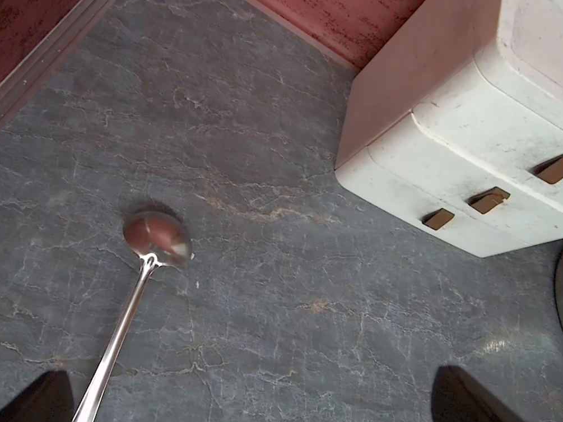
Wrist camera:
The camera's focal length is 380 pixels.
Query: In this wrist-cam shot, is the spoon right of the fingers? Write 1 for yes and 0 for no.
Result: 0
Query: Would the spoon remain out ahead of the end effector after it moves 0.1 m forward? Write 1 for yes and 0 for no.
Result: 1
